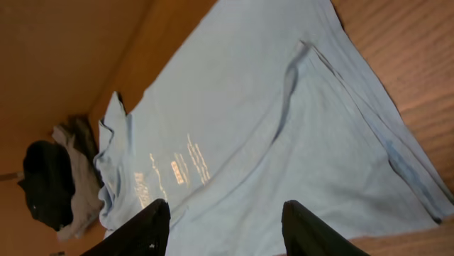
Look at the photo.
**Question:** Should the end effector go left or right so it's aligned with the cloth located at (264, 126)? Reply in plain English.
**Answer:** That's right.

**Question:** How far forward is the cloth located at (264, 126), measured from the fingertips along where the gripper points? Reply in plain English.
**Answer:** 7.5 in along the approach axis.

